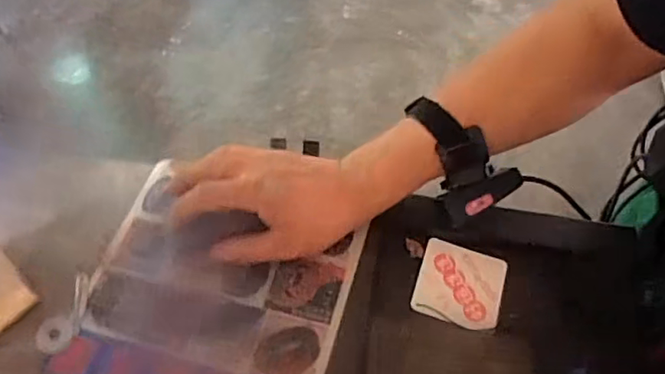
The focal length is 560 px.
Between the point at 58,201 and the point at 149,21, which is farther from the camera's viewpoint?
the point at 149,21

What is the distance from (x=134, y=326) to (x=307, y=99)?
56.34 inches

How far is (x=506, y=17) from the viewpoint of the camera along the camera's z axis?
196.4cm

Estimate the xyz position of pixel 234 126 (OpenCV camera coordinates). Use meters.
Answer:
(-0.307, -0.189, 1.771)

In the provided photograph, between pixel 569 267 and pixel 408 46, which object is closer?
pixel 569 267

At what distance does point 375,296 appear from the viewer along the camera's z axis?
453 millimetres

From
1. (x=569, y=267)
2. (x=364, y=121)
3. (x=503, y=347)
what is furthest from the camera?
(x=364, y=121)

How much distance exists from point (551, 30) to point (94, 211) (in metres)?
0.403

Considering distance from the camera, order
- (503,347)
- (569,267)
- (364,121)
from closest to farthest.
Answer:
(503,347) → (569,267) → (364,121)

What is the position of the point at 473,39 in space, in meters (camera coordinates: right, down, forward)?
(0.482, -0.505, 1.932)

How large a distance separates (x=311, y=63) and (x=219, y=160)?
1.510m

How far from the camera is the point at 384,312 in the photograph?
0.447m

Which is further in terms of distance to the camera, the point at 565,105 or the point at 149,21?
the point at 149,21

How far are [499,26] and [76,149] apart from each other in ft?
4.985

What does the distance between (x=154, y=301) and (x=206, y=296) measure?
4.2 centimetres

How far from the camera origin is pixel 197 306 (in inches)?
17.62

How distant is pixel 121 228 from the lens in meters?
0.489

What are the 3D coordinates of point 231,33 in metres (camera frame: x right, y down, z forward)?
(-0.368, -0.560, 2.057)

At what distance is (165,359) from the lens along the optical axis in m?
0.426

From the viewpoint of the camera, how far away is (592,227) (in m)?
0.489

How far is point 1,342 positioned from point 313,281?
24.5cm

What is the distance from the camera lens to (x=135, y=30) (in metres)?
2.086

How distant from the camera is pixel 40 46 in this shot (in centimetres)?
202.6
